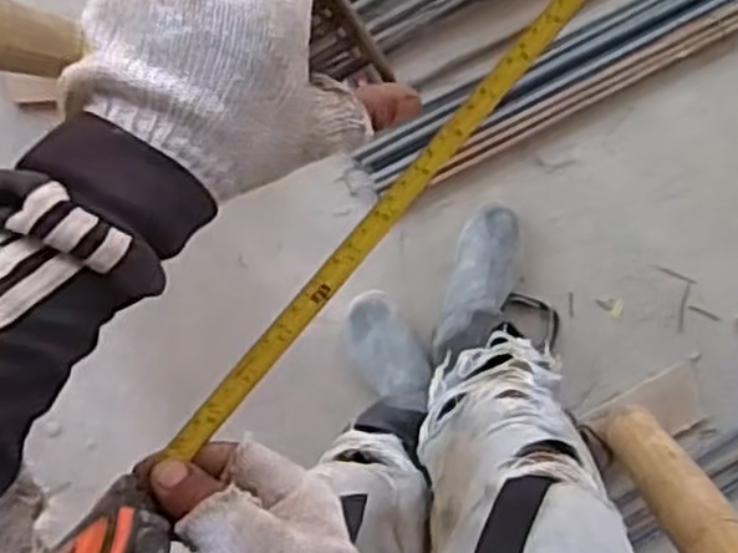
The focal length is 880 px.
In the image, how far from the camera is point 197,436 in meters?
0.45

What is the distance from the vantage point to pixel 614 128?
1305 mm

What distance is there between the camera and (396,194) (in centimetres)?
43.2

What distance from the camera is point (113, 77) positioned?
376mm

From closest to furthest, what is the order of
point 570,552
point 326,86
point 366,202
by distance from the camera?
1. point 326,86
2. point 570,552
3. point 366,202

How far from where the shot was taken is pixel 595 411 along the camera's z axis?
53.64 inches

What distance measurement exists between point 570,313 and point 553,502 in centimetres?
73.6

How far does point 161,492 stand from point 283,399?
97.0 centimetres

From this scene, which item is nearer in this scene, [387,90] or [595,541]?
[387,90]

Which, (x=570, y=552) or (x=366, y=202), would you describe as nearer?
(x=570, y=552)

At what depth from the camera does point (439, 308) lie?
133.4cm

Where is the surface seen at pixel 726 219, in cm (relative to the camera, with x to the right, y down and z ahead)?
(56.8, -9.1, 132.0)

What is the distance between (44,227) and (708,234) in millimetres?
1179

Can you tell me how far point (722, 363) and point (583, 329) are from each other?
238 millimetres

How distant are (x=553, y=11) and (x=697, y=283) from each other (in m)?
1.02

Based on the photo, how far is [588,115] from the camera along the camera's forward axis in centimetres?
130.4

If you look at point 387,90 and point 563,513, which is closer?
point 387,90

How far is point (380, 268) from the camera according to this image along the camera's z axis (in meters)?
1.39

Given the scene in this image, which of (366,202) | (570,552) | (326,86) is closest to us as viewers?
(326,86)

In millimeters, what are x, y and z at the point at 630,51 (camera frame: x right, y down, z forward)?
(394, -341, 1272)

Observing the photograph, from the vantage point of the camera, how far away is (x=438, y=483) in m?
0.84

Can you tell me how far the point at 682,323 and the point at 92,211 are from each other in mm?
1161

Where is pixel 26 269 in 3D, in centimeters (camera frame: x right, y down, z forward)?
(-11.8, -0.3, 34.8)
